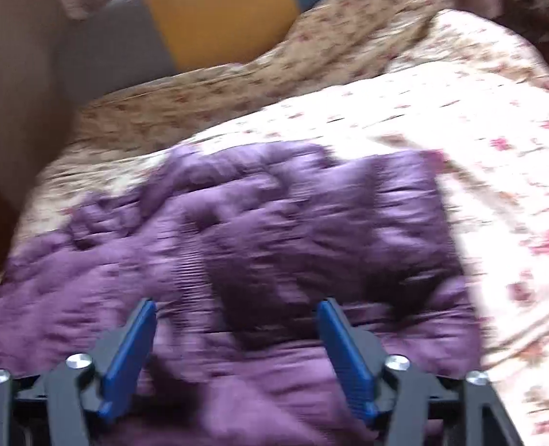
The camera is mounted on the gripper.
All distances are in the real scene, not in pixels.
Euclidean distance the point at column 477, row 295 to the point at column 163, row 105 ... 81.5 cm.
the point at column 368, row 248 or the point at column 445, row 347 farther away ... The point at column 368, row 248.
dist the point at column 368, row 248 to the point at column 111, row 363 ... 14.0 cm.
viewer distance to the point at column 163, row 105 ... 74.4 cm.
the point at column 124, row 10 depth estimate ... 62.8 cm.
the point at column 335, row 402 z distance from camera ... 12.0 cm.
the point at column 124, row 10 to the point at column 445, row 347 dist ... 98.2 cm.
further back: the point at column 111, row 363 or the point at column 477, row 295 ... The point at column 477, row 295.
